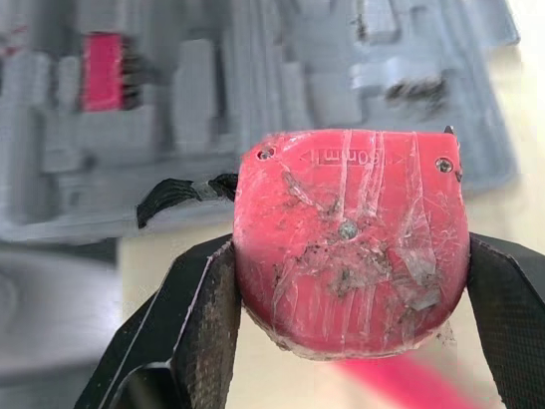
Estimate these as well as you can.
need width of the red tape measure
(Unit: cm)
approx. 5.5 cm
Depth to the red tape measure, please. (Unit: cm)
approx. 8.7 cm
